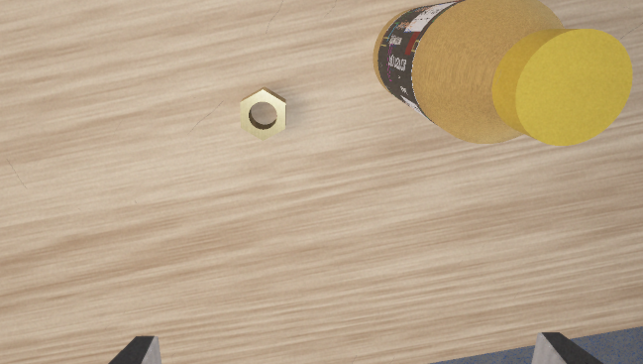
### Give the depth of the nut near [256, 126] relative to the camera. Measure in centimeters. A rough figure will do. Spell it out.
Twenty-three centimetres

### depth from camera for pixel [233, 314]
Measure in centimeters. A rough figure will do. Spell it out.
Twenty-nine centimetres

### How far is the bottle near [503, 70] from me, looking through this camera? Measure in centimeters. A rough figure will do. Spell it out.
Eleven centimetres

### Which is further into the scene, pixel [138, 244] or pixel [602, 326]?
Pixel [602, 326]

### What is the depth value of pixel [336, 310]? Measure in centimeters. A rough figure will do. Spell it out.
Thirty centimetres

